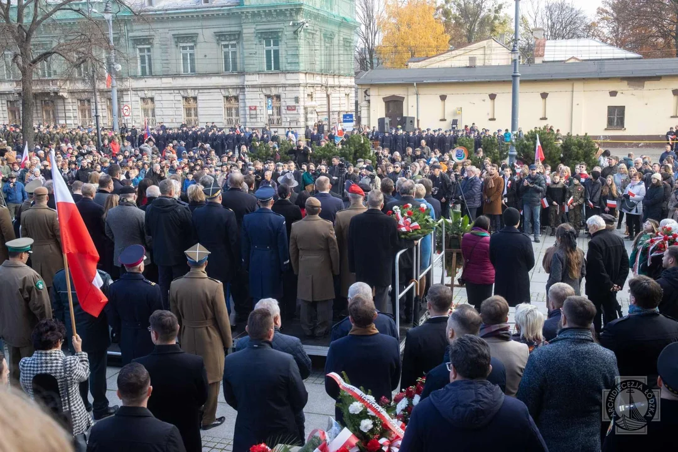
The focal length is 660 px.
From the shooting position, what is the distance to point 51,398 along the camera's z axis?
5.50 m

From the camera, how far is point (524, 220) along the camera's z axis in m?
15.7

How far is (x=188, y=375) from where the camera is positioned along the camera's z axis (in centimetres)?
523

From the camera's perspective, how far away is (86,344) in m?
7.15

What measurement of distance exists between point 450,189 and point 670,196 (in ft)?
15.6

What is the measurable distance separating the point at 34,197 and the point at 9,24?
65.7 feet

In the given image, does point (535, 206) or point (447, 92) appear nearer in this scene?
point (535, 206)

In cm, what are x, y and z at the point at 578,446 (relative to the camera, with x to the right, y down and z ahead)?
(162, 148, 442)

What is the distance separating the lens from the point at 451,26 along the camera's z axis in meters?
68.8

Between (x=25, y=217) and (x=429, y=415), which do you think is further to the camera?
(x=25, y=217)

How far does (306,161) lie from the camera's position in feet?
67.3

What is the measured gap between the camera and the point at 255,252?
28.6ft

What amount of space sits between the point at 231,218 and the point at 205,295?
7.11 ft

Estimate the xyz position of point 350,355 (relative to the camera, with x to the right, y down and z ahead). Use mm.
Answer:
(90, 1003, 5098)

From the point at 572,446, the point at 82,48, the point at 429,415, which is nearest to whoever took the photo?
the point at 429,415

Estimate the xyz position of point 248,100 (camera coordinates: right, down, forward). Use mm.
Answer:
(-7014, -9683, 50688)

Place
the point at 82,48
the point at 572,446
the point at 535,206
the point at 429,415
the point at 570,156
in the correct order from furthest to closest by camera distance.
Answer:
the point at 82,48 → the point at 570,156 → the point at 535,206 → the point at 572,446 → the point at 429,415

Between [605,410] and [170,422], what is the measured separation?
3309 millimetres

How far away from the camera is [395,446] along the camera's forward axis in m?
3.94

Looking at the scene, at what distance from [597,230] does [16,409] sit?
26.7ft

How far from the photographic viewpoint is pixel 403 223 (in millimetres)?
8516

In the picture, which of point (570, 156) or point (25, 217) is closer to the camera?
point (25, 217)

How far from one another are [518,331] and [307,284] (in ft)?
11.1
